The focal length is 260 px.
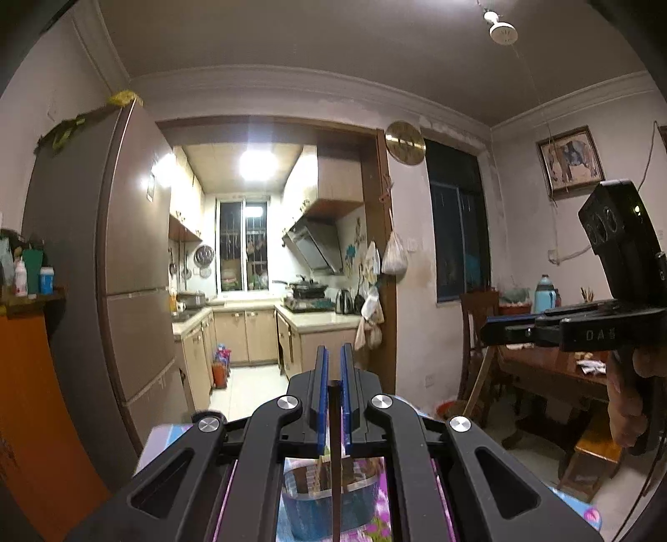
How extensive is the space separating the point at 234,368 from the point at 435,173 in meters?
3.067

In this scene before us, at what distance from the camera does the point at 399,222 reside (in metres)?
1.605

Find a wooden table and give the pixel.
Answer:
(555, 367)

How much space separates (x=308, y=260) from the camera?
291.4cm

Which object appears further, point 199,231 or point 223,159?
point 199,231

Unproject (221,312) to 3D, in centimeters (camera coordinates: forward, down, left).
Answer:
(289.5, 33.9, 134.0)

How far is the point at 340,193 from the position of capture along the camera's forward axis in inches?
70.01

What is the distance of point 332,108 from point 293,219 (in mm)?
1261

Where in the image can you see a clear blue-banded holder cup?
(329,500)

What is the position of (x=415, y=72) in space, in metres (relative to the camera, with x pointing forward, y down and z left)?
(1.288, -1.503, -0.592)

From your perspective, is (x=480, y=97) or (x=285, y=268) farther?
(x=285, y=268)

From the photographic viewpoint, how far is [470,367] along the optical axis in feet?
5.840

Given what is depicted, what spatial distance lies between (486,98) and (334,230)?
1907mm

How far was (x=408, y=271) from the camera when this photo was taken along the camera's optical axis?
1.630 meters

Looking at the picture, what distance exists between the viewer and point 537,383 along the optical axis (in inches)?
31.20

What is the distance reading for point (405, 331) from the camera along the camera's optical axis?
5.345 ft

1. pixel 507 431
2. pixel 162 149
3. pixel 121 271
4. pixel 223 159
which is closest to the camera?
pixel 121 271

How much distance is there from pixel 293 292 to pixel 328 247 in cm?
53.7

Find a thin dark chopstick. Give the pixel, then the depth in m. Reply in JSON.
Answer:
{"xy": [334, 450], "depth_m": 0.111}

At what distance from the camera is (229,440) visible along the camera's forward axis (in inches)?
2.58
